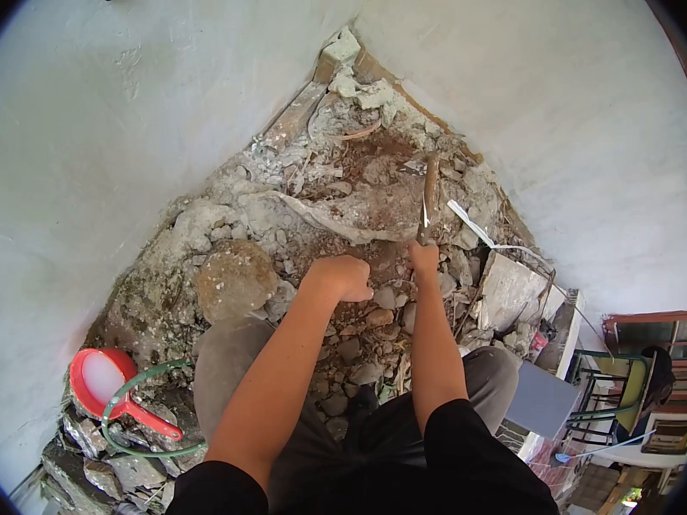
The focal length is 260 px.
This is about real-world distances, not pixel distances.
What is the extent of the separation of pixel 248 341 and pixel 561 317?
4.001 feet

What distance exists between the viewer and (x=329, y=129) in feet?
2.44

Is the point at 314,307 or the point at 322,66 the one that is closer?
the point at 314,307

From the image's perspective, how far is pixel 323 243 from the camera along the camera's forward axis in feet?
2.09

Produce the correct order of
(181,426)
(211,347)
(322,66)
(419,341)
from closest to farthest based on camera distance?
(211,347)
(419,341)
(181,426)
(322,66)

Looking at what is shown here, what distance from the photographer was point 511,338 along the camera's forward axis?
0.74 m

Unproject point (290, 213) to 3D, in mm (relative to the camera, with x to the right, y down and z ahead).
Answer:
(-126, -104, 614)

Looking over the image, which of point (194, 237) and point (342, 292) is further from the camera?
point (194, 237)

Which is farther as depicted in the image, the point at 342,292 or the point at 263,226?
the point at 263,226

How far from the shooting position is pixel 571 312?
817 millimetres

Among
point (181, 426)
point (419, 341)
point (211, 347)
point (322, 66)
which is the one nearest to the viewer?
point (211, 347)

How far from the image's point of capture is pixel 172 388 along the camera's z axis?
19.32 inches

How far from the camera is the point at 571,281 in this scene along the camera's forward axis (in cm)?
84.9

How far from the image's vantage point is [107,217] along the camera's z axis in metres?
0.29

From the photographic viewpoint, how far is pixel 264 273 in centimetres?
51.6

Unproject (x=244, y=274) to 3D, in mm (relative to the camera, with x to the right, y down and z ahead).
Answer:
(-192, 33, 487)

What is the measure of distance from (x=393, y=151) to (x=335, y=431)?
82.9 cm

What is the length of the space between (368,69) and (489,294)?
31.24 inches

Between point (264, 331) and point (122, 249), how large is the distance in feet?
1.18

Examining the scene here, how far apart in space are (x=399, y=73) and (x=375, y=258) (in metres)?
0.55

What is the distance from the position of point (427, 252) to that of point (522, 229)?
1.902ft

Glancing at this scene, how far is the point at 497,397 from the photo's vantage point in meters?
0.35

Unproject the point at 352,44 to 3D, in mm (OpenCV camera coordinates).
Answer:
(30, -581, 545)
